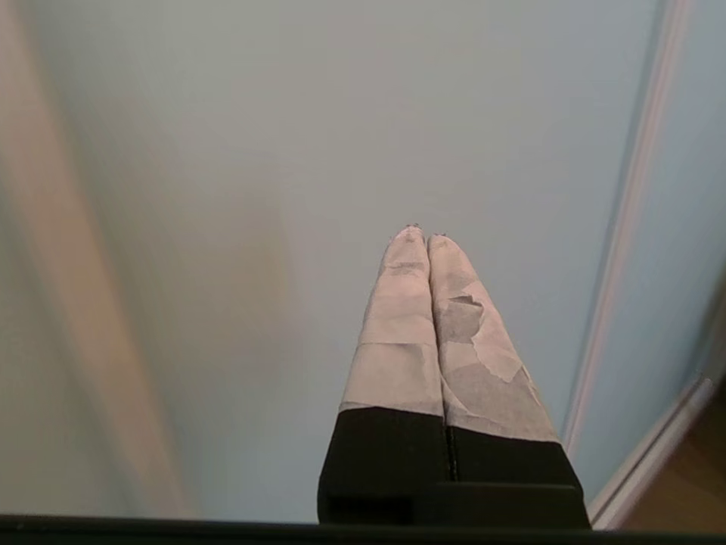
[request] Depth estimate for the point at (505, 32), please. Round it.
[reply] I'd say 44cm.
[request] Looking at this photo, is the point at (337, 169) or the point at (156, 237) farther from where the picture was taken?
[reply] The point at (337, 169) is deeper.
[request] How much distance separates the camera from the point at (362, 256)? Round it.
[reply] Somewhere near 43cm.
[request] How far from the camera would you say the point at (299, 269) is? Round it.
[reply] I'd estimate 37cm.
